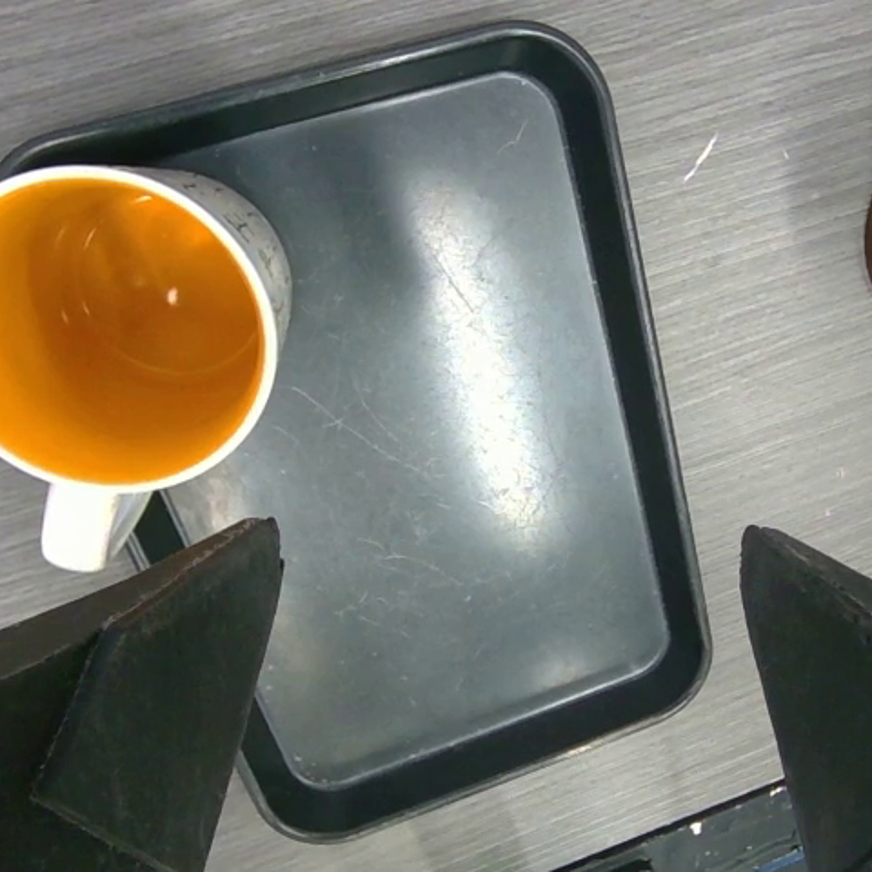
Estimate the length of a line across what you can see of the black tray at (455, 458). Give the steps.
Actual size ≈ 34.2 cm
Opposite edges: (280, 78), (535, 764)
Size in pixels = √((535 - 280)² + (764 - 78)²) = 732 px
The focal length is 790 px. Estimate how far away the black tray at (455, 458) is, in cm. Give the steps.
Distance = focal length × actual size / size in pixels = 790 × 34.2 / 732 = 36.9 cm
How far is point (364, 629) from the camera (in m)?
0.387
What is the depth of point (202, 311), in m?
0.316
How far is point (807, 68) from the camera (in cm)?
34.9
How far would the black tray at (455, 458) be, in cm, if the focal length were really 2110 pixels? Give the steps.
Distance = focal length × actual size / size in pixels = 2110 × 34.2 / 732 = 98.6 cm
